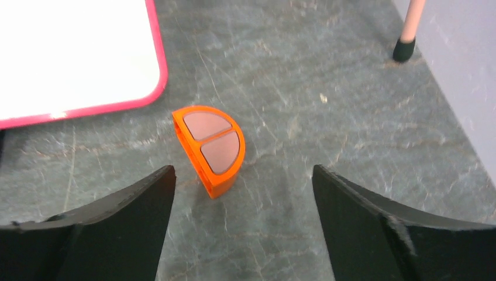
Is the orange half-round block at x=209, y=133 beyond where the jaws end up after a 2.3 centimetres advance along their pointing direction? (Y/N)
Y

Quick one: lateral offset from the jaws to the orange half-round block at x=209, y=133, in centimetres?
I'd say 2.5 centimetres left.

